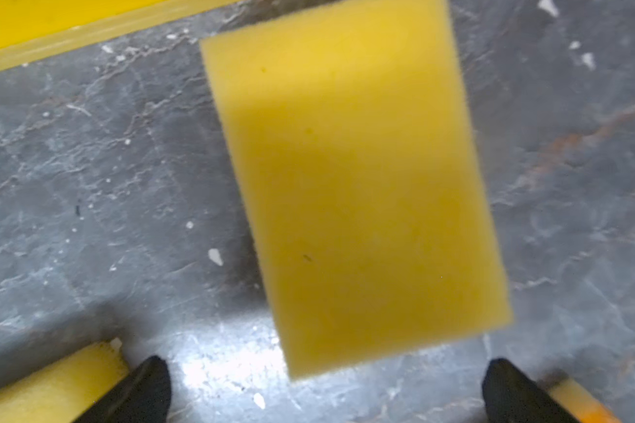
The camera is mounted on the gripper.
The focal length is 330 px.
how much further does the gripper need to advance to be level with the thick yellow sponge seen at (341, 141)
approximately 0.026m

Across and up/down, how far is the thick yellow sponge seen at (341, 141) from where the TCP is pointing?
right 0.002m, then up 0.057m

